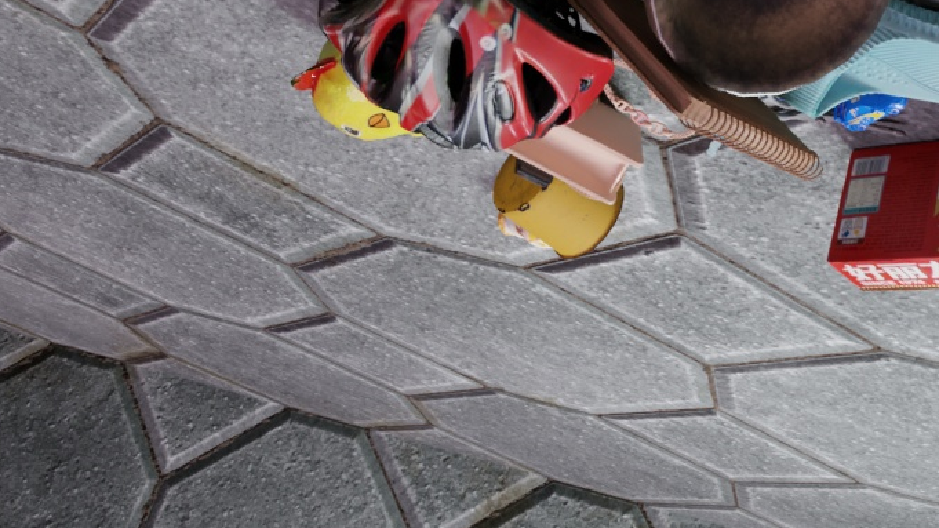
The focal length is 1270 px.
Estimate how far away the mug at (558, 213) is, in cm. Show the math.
Endpoints: (492, 185), (616, 222)
Actual size ≈ 13.0 cm
Size in pixels = √((616 - 492)² + (222 - 185)²) = 129 px
Distance from the camera = focal length × actual size / size in pixels = 1270 × 13.0 / 129 = 128.0 cm
